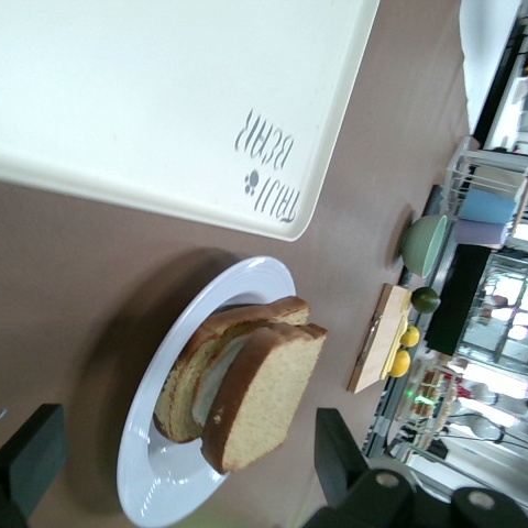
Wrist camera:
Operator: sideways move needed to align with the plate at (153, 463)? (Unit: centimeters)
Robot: left by 3.4 cm
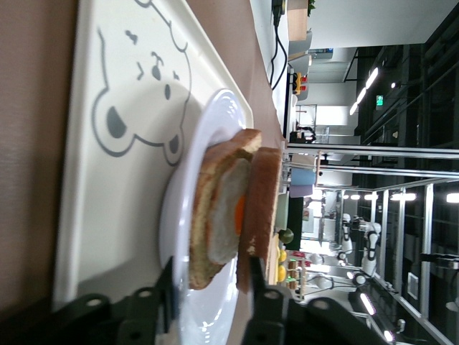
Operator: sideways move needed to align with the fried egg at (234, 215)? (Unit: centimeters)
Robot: right by 1.2 cm
